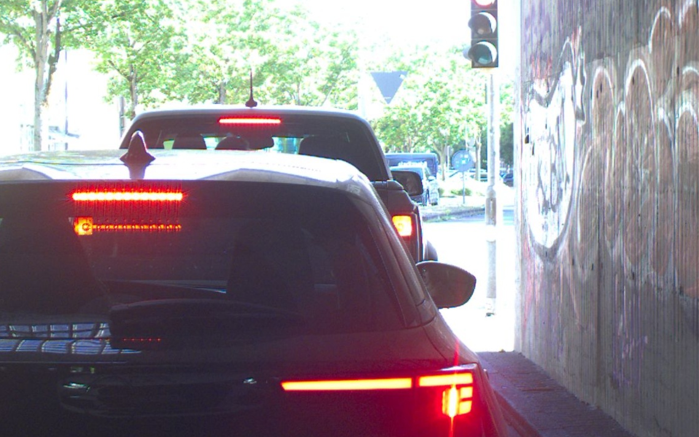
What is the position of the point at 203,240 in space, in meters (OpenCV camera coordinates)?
(-0.33, 0.05, 4.75)

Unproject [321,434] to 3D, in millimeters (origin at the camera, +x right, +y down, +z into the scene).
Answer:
(-57, 442, 4326)

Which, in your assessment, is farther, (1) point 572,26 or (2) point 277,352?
(1) point 572,26

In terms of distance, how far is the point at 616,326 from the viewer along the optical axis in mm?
11817

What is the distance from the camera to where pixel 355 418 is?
431cm

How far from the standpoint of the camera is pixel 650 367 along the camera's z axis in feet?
35.7

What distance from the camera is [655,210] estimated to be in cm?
1076

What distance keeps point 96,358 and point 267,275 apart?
1.47ft

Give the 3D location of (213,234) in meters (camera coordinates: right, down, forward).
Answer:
(-0.30, 0.03, 4.70)

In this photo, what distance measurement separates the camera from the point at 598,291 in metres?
12.7

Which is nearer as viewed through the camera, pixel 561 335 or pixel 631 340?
pixel 631 340

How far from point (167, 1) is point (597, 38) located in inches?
1894

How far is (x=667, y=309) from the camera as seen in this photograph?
1041 centimetres

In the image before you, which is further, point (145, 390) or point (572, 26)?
point (572, 26)

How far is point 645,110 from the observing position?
11.0 m

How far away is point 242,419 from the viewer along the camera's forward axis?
432 cm

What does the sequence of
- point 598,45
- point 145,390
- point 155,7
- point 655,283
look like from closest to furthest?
point 145,390
point 655,283
point 598,45
point 155,7

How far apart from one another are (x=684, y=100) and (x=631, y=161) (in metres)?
1.54

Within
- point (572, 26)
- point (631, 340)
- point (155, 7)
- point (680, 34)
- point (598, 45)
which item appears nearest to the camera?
point (680, 34)

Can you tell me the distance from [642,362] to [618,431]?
53 centimetres

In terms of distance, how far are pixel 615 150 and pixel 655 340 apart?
1.62 meters

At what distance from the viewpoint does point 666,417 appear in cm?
1039

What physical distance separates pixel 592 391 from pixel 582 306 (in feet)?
2.65
